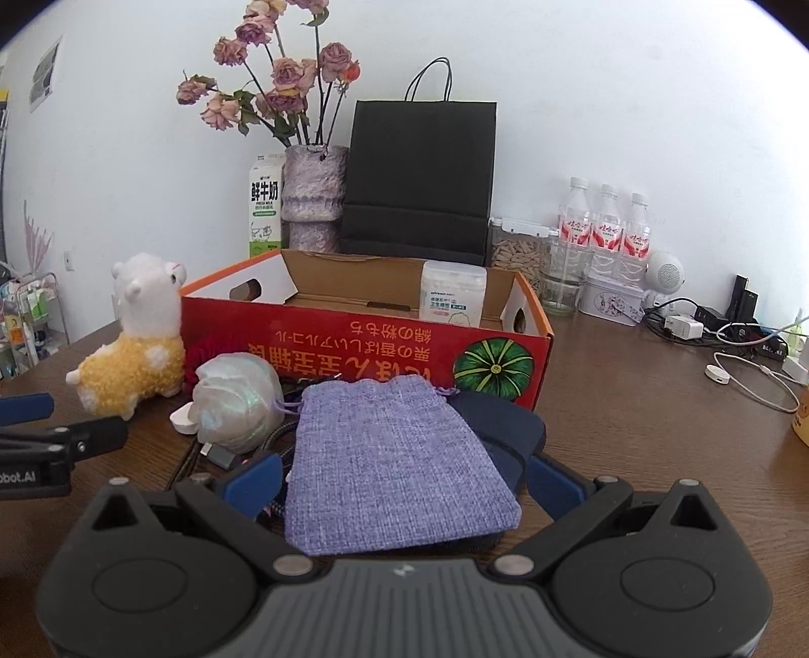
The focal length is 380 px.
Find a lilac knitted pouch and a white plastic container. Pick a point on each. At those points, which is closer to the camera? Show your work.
Lilac knitted pouch: at (389, 469), depth ≈ 16.4 cm
White plastic container: at (453, 289), depth ≈ 36.3 cm
Depths: 16.4 < 36.3
Closer: lilac knitted pouch
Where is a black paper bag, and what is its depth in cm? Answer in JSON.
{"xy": [419, 174], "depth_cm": 56.4}
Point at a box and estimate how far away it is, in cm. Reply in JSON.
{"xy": [316, 314], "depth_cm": 27.0}
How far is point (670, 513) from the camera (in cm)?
6.4
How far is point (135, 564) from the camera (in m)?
0.045
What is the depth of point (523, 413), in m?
0.245
